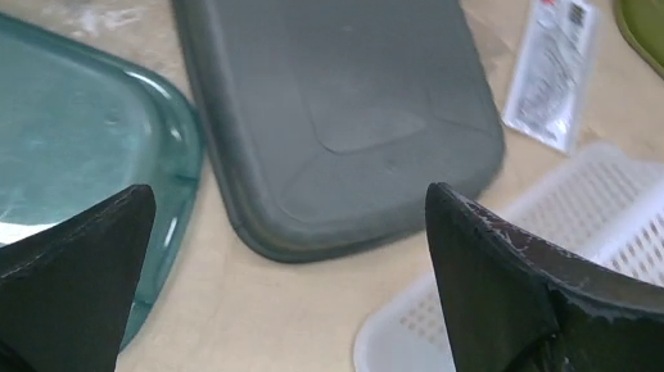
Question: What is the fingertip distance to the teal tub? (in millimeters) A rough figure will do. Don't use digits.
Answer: Three hundred thirty-one millimetres

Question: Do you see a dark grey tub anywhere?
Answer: Yes

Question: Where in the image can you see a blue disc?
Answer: Can't see any blue disc

